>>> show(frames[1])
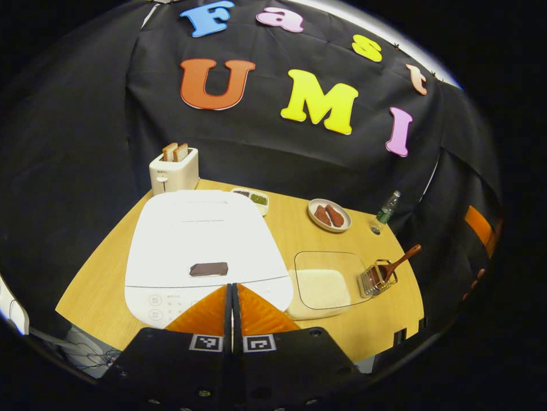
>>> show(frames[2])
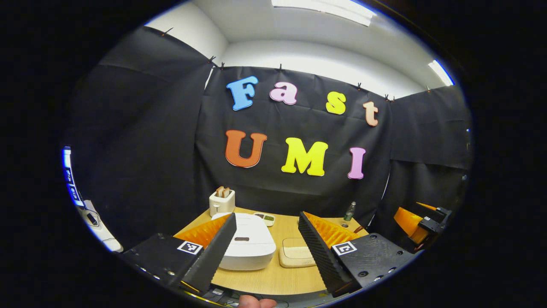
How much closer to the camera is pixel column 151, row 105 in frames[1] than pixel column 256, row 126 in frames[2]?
45.9 centimeters.
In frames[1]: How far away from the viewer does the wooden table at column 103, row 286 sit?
About 22.3 centimeters.
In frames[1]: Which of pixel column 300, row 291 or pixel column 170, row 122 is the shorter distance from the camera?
Pixel column 300, row 291.
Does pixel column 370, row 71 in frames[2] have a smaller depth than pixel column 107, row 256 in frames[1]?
No.
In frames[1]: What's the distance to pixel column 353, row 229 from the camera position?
About 66.4 centimeters.
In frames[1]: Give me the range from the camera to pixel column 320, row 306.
About 34.0 centimeters.
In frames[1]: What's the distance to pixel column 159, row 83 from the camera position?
About 47.7 centimeters.
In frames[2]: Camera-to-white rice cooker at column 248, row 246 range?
About 29.2 centimeters.
